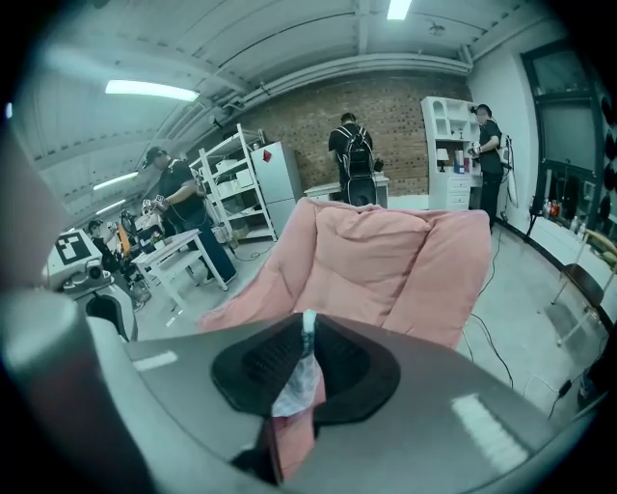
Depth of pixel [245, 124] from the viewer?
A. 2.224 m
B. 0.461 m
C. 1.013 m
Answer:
A. 2.224 m
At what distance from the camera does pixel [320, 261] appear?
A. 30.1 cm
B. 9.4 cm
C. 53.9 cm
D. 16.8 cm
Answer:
C. 53.9 cm
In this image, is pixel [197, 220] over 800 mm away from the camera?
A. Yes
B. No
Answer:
A. Yes
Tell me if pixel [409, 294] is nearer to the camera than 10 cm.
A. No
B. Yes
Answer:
A. No
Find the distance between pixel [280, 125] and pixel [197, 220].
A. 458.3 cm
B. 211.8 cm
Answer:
B. 211.8 cm
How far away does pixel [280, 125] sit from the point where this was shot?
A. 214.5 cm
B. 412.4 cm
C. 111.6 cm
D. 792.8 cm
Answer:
A. 214.5 cm
